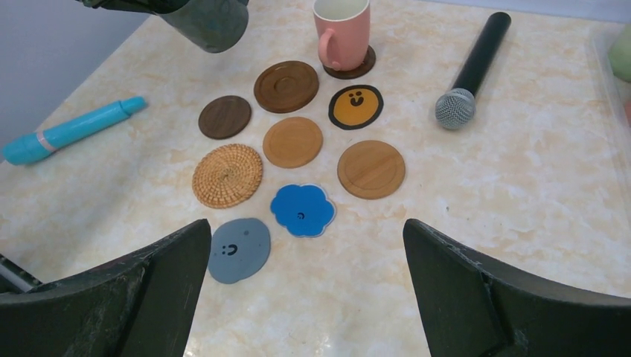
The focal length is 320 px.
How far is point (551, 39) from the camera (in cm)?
50.2
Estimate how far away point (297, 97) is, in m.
0.518
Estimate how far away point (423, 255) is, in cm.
12.3
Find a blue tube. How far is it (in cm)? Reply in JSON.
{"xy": [38, 144], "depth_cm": 52.7}
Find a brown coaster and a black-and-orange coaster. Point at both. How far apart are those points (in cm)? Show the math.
Brown coaster: pixel (371, 165), depth ≈ 43.7 cm
Black-and-orange coaster: pixel (356, 105), depth ≈ 49.7 cm
Difference across the image ≈ 9.6 cm
Depth difference = 49.7 − 43.7 = 6.0 cm
Total distance = √(difference across the image² + depth difference²) = √(9.6² + 6.0²) = 11.3 cm
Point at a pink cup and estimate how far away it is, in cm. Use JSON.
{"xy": [344, 46], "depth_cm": 47.5}
